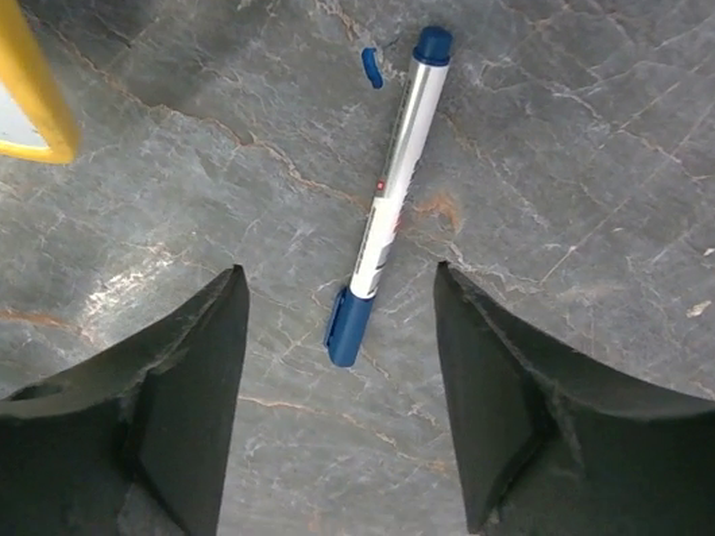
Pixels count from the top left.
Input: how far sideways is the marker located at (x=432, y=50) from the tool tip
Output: right by 2.4 centimeters
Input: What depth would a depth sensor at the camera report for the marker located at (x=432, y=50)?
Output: 15.6 centimeters
